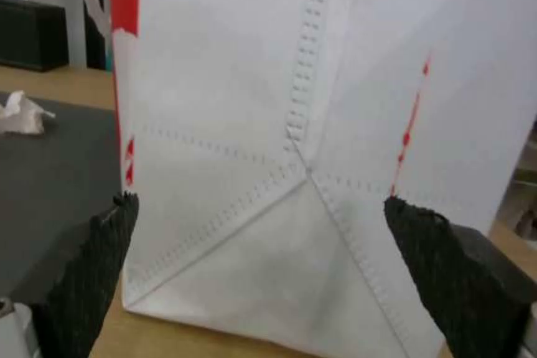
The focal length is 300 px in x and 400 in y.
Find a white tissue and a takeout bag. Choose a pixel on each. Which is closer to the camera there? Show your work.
White tissue: at (21, 116), depth: about 38.1 cm
Takeout bag: at (285, 104), depth: about 15.1 cm
Compare the depths: 15.1 < 38.1
Closer to the camera: takeout bag
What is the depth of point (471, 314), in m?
0.084
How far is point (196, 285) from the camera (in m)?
0.185
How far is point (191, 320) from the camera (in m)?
0.193
